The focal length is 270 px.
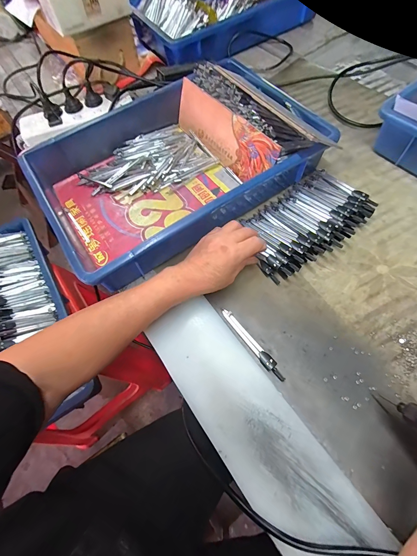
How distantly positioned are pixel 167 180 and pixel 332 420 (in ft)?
1.40

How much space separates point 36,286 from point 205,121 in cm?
44.3

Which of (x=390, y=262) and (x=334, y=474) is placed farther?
(x=390, y=262)

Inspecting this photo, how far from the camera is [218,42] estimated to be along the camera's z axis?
0.58 meters

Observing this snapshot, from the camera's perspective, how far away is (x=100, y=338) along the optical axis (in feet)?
0.92

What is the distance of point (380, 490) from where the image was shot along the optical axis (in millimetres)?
271

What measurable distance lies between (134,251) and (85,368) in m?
0.14

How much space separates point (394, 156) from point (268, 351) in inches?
15.14

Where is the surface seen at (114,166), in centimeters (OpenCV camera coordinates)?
(-16.8, -20.0, 47.7)

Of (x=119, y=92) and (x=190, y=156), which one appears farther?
(x=119, y=92)

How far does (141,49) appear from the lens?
688 millimetres

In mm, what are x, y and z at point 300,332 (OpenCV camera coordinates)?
(120, 71, 349)

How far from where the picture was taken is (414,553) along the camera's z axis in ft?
0.67

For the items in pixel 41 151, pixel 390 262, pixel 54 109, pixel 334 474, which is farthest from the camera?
pixel 54 109

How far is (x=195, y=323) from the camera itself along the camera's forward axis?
35.0 centimetres

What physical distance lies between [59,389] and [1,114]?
0.84 metres

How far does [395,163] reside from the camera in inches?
17.44

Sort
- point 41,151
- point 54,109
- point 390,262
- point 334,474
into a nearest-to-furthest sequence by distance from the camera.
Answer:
point 334,474, point 390,262, point 41,151, point 54,109

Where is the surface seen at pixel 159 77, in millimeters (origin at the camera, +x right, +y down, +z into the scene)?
(-100, -409, 545)

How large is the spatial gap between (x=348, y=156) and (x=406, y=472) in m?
0.47

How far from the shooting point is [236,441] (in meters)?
0.29

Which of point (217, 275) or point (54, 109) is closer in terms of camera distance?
point (217, 275)

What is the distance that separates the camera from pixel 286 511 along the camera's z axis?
26.0cm
